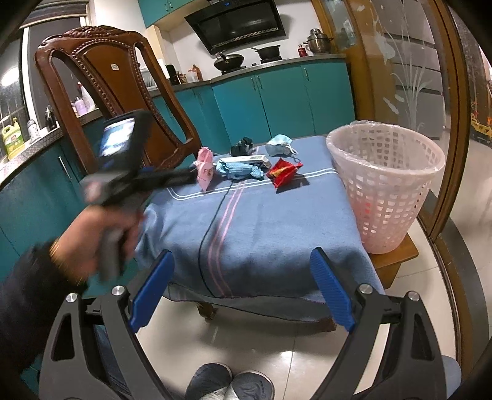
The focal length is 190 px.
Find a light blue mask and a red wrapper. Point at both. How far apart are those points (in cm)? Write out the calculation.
Light blue mask: at (279, 145), depth ≈ 46.7 cm
Red wrapper: at (282, 172), depth ≈ 34.9 cm
Gap in the image plane ≈ 9.2 cm
Depth gap = 46.7 - 34.9 = 11.8 cm
Straight-line distance = sqrt(gap in the image plane^2 + depth gap^2) = sqrt(9.2^2 + 11.8^2) = 15.0 cm
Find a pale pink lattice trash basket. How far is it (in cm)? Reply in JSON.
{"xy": [398, 185], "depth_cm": 23.2}
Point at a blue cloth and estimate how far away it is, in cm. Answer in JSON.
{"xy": [262, 238], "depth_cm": 27.2}
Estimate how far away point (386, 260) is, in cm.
35.9
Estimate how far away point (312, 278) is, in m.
0.236
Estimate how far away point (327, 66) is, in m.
1.212
